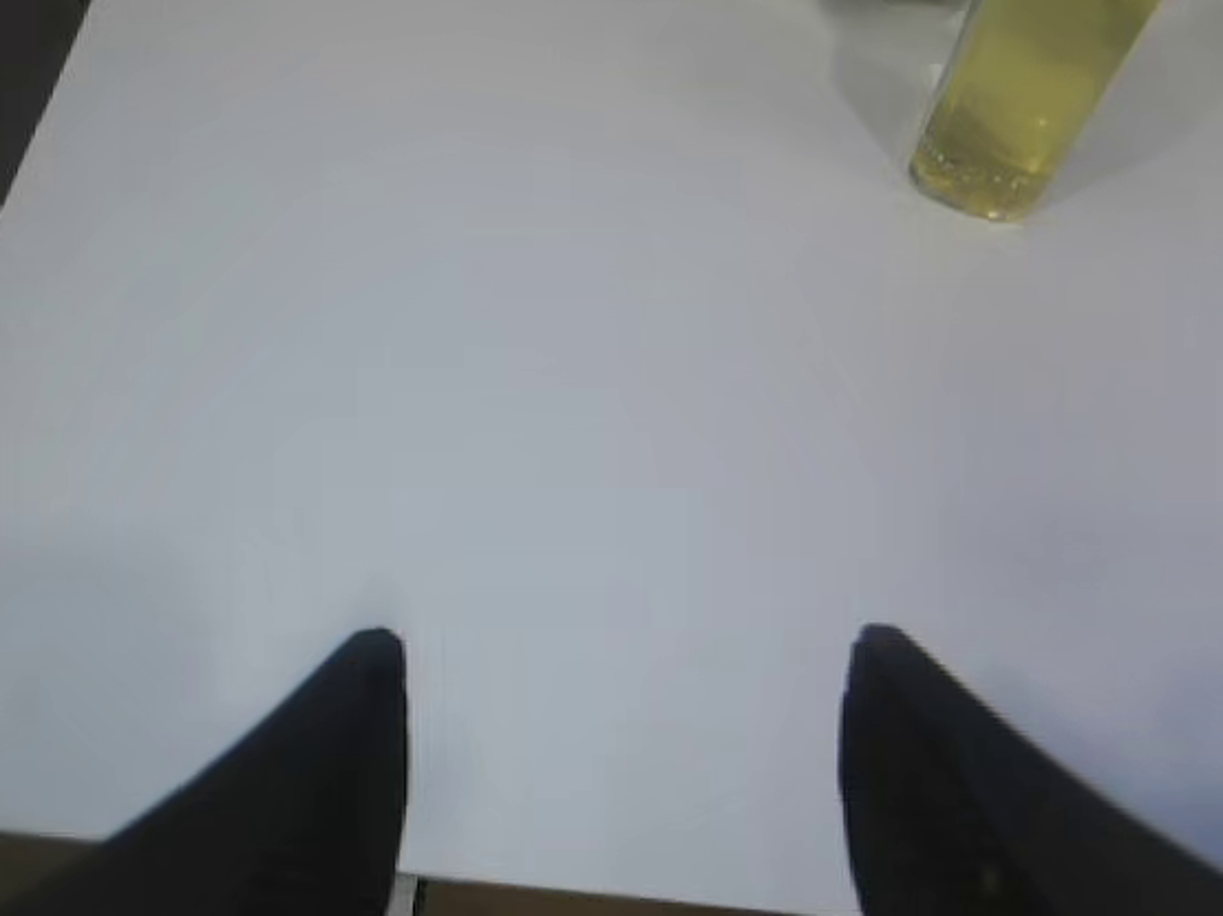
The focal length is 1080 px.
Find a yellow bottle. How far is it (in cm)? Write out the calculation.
Position in the image: (1069, 1)
Edge pixels: (967, 20), (1108, 83)
Span in the image = √((1108 - 967)² + (83 - 20)²) = 154 px
True span ≈ 5.9 cm
Distance = focal length · true span / span in the image = 1080 · 5.9 / 154 = 41.4 cm
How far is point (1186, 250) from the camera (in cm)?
49.8
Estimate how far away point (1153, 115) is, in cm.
53.2
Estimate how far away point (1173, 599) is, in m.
0.423
